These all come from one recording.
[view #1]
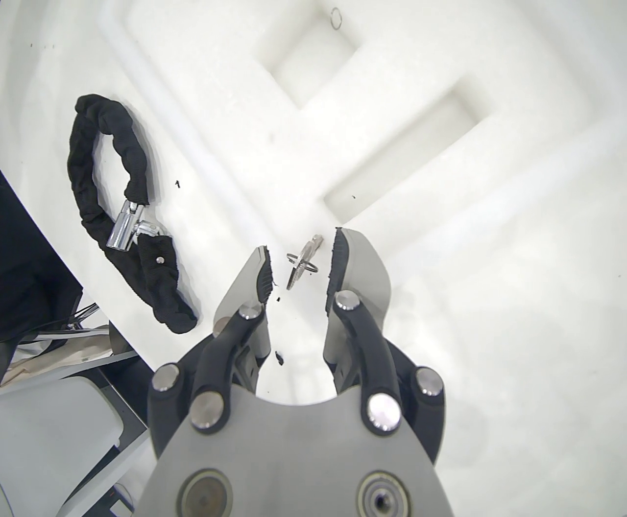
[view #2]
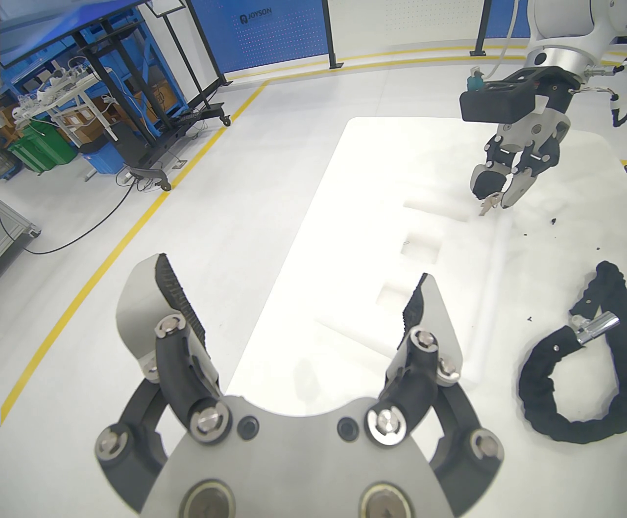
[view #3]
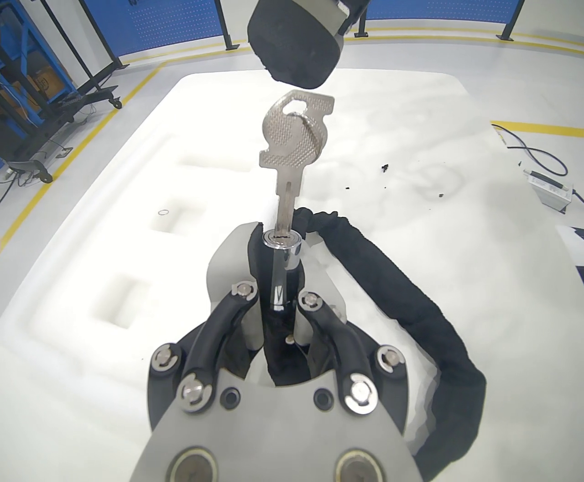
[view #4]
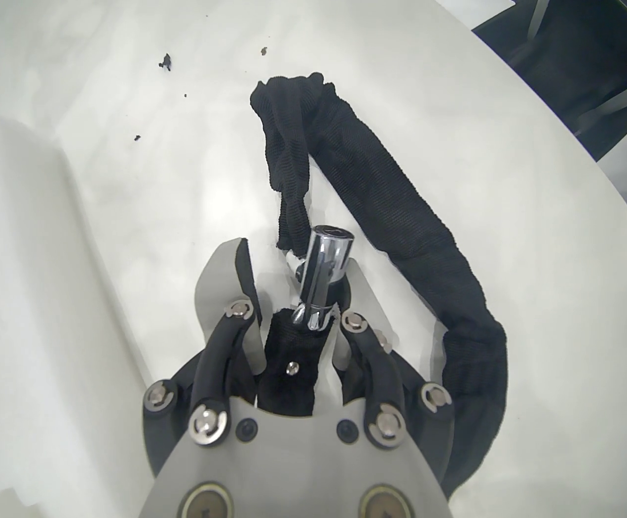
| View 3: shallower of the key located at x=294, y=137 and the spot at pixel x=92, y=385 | The key located at x=294, y=137 |
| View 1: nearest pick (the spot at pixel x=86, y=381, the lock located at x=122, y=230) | The lock located at x=122, y=230 |
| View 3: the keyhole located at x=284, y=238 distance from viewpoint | 105 mm |
